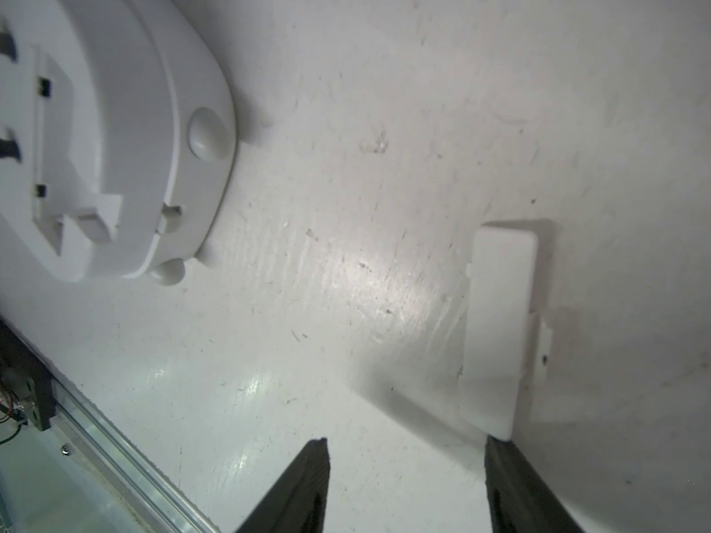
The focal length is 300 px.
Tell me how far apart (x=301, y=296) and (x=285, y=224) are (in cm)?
2.6

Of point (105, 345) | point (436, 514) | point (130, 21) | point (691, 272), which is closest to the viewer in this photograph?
point (691, 272)

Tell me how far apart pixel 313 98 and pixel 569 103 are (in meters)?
0.067

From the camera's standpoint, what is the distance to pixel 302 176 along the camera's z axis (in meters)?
0.100

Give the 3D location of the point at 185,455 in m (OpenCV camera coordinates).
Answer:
(-0.103, 0.108, 0.187)

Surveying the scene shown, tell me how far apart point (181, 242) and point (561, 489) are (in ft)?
0.483

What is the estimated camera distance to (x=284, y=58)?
0.304 feet

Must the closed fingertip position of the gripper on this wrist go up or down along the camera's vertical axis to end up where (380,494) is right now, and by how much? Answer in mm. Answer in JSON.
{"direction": "down", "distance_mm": 34}

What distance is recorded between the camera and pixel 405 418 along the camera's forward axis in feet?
0.346

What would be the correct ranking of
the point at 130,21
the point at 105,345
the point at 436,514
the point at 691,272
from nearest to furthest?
the point at 691,272
the point at 130,21
the point at 436,514
the point at 105,345

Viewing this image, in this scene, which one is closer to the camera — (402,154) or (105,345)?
(402,154)

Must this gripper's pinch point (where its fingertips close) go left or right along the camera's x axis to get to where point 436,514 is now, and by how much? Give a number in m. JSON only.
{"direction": "right", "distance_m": 0.019}

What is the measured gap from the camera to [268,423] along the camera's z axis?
141mm

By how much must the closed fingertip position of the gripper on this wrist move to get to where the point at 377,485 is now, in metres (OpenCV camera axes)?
(-0.002, 0.030, 0.026)

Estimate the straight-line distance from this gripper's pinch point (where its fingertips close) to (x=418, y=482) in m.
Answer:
0.030

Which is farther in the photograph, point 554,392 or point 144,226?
point 144,226

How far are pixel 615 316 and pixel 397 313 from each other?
0.057m

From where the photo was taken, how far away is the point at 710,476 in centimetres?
6.5

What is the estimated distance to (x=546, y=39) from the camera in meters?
0.063

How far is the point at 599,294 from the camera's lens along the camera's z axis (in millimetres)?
69

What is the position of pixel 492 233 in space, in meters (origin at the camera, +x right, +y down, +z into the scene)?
(0.036, -0.008, 0.075)

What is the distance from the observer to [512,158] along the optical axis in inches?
2.81

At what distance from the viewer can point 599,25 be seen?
59mm

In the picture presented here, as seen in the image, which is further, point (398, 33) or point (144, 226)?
point (144, 226)

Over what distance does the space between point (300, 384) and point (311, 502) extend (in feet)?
0.174

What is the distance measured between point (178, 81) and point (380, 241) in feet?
0.239

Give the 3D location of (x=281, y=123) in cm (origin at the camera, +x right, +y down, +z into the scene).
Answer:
(-2.3, -4.3, 9.8)
